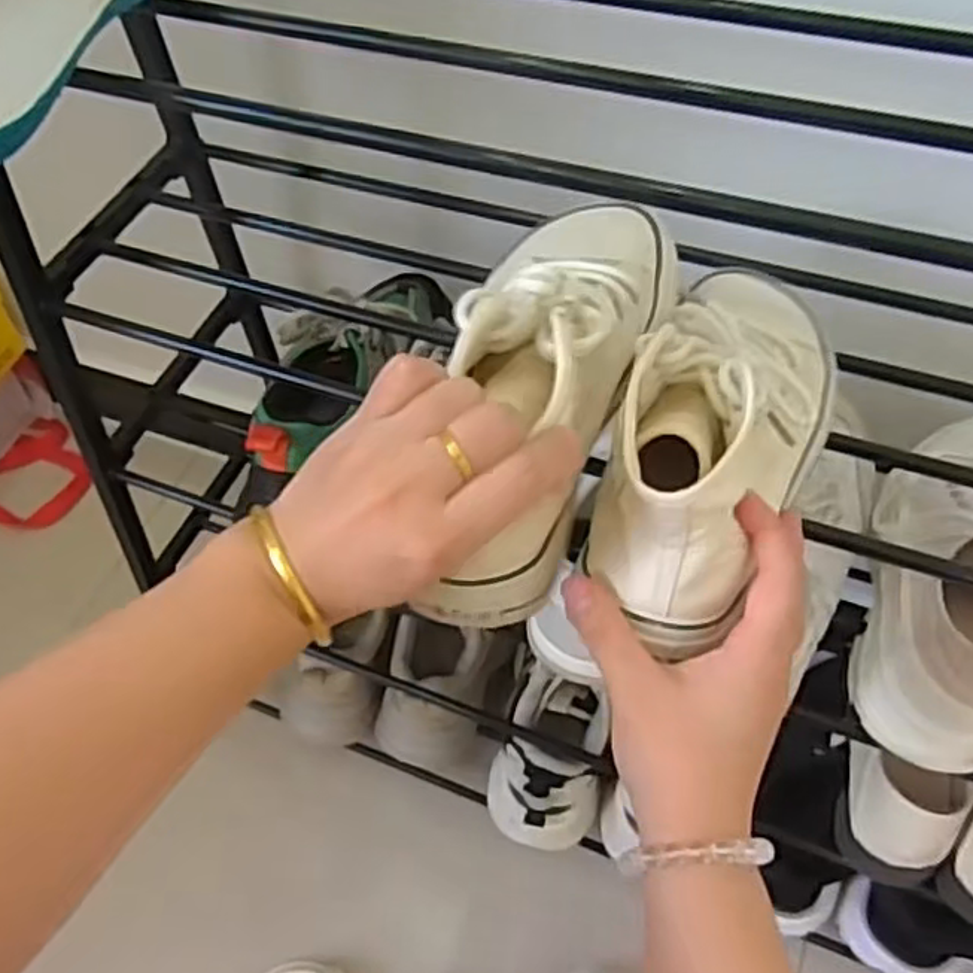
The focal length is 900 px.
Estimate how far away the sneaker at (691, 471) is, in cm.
39.0
